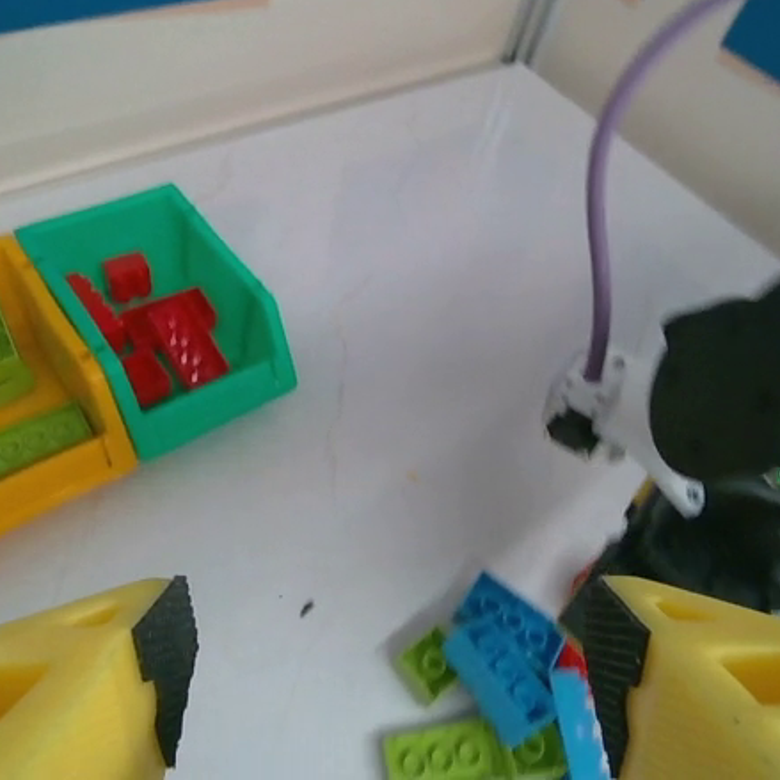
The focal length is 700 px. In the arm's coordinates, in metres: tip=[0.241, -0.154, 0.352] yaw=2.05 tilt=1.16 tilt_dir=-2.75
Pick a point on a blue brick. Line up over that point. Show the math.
Blue brick: at (494, 672)
Going straight down, the gripper lands: below the picture
Gap right in the picture ≈ 0.116 m
Gap up in the picture ≈ 0.080 m
Picture right, in the arm's axes = (cos(yaw), sin(yaw)) = (cos(2.05), sin(2.05)) = (-0.461, 0.887)
Picture up, in the arm's axes = (-sin(yaw), cos(yaw)) = (-0.887, -0.461)
Move = gap right · picture right + gap up · picture up = 0.116 · (-0.461, 0.887) + 0.080 · (-0.887, -0.461) = (-0.124, 0.066) m
Target = tip + move = (0.241, -0.154) + (-0.124, 0.066) = (0.117, -0.088) m
Distance to move = √((-0.124)² + 0.066²) = 0.140 m
Lined up to begin with (within 0.02 m)? 0.140 ≥ 0.02, so no
